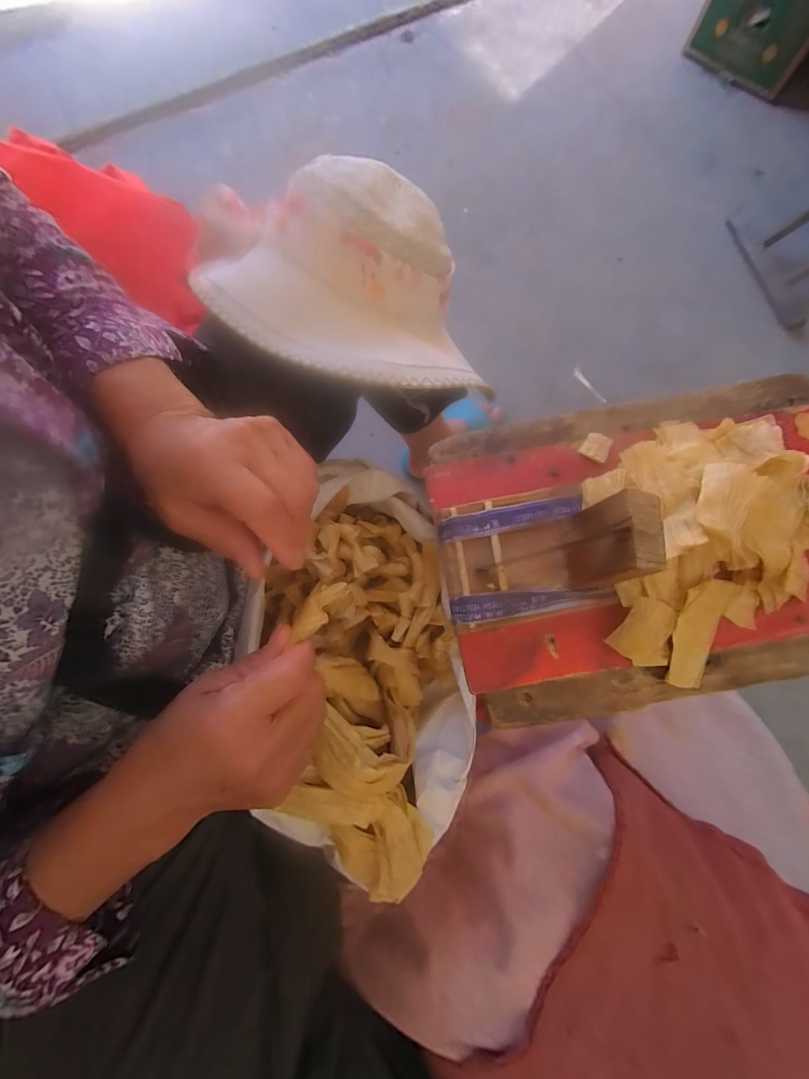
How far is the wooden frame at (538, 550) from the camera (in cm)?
23.9
